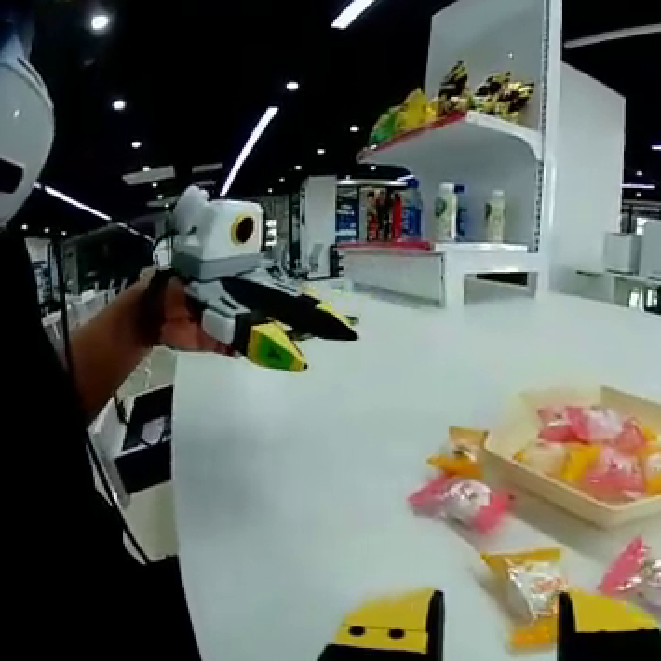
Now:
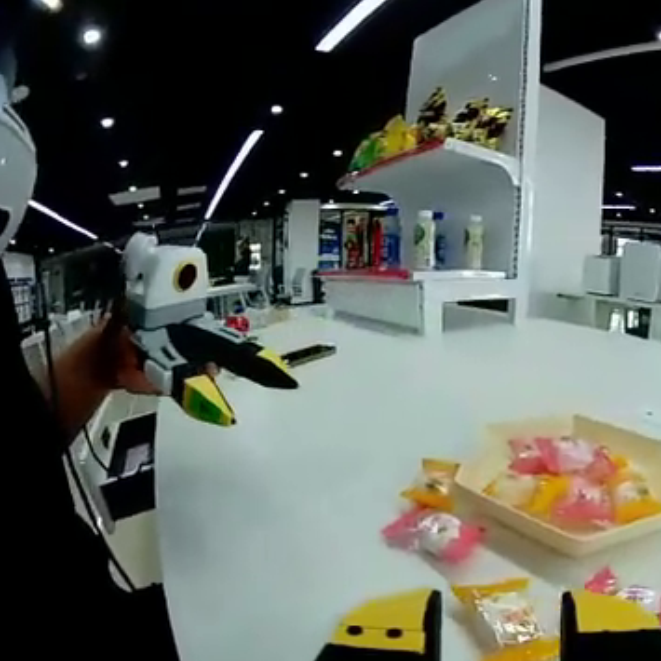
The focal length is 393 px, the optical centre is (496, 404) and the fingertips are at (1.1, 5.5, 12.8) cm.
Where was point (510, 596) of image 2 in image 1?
[543, 565]
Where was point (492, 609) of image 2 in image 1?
[525, 578]
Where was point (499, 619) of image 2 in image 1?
[533, 588]
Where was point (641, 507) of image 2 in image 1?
out of view
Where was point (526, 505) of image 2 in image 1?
[558, 472]
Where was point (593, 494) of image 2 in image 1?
[624, 464]
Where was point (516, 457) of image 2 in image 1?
[545, 425]
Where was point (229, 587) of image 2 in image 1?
[251, 557]
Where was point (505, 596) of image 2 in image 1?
[538, 565]
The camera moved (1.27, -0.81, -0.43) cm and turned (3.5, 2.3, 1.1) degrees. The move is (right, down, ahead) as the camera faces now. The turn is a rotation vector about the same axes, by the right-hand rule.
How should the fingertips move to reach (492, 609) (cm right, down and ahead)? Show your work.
Match in image 1: (525, 578)
Lens distortion: too large to triangulate
Estimated depth ~ 20.0 cm
Right of the camera ~ -0.2 cm
Down from the camera ~ 11.6 cm
Offset = (right, down, depth) - fingertips = (-0.2, 11.6, 20.0) - (1.1, 5.5, 12.8) = (-1.3, 6.1, 7.2) cm
Between the fingers? no
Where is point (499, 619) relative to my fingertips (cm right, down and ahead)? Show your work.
Match in image 1: (533, 588)
Lens distortion: too large to triangulate
Estimated depth ~ 19.4 cm
Right of the camera ~ 0.2 cm
Down from the camera ~ 11.9 cm
Offset = (right, down, depth) - fingertips = (0.2, 11.9, 19.4) - (1.1, 5.5, 12.8) = (-0.9, 6.4, 6.6) cm
Between the fingers? no
